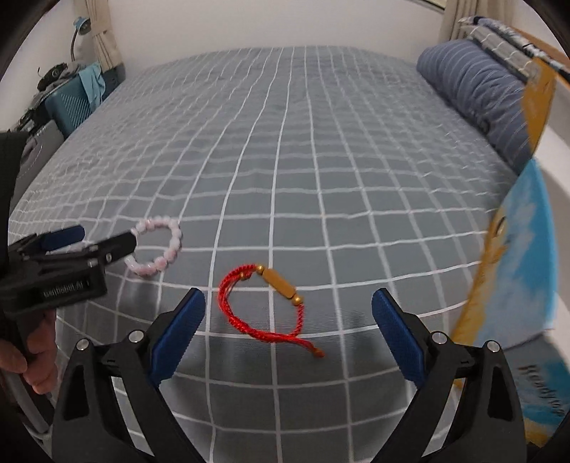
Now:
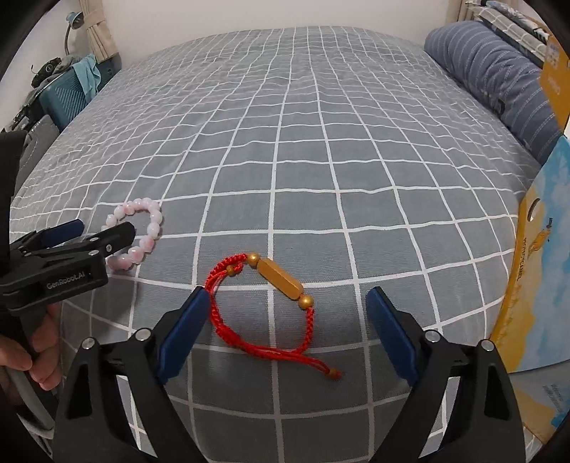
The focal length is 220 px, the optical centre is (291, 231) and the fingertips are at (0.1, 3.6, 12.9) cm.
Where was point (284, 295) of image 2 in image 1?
[281, 294]
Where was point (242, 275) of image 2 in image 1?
[250, 280]
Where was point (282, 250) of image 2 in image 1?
[279, 262]
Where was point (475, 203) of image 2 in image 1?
[442, 223]
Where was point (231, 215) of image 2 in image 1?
[239, 234]
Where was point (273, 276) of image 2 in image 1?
[274, 281]
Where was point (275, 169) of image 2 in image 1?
[274, 196]
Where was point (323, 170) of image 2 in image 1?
[313, 197]
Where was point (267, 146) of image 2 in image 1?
[267, 173]
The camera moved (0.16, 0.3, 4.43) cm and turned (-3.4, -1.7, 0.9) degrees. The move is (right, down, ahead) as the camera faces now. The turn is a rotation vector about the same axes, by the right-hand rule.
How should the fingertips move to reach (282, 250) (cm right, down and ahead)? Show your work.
In image 1: (279, 262)
Lens distortion: small
Without the rotation = (279, 262) rotated by (3.4, 1.7, -0.9) degrees = (286, 249)
Shift in x = 286 − 282 = 4 px, too small to triangulate
Depth by eye ≈ 13.5 cm
Right of the camera = (x − centre x) × depth / focal length = (282 − 291) × 13.5 / 220 = -0.6 cm
Down from the camera = (y − centre y) × depth / focal length = (250 − 231) × 13.5 / 220 = 1.2 cm
From the fingertips = (right, down, depth) − fingertips = (-0.6, 1.2, 13.5) − (0.1, 3.6, 12.9) = (-0.7, -2.4, 0.6) cm
Between the fingers? no
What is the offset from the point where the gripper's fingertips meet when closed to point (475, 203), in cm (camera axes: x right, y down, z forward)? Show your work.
In image 1: (442, 223)
Lens distortion: too large to triangulate
Depth by eye ≈ 15.4 cm
Right of the camera ≈ 17.5 cm
Down from the camera ≈ -2.7 cm
From the fingertips = (right, down, depth) − fingertips = (17.5, -2.7, 15.4) − (0.1, 3.6, 12.9) = (17.4, -6.3, 2.5) cm
Between the fingers? no
